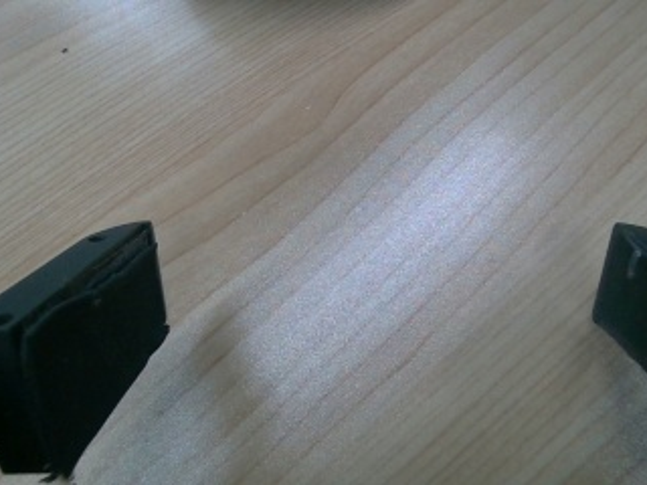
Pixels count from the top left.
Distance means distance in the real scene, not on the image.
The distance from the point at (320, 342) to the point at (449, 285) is four centimetres.
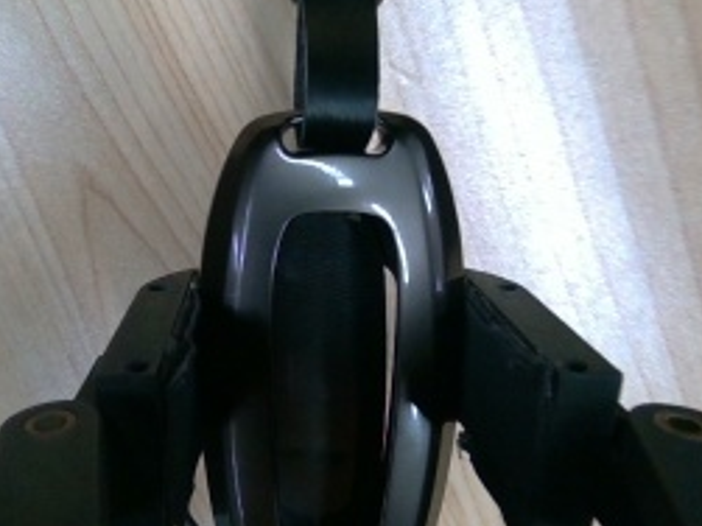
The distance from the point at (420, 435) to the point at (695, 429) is three centimetres.
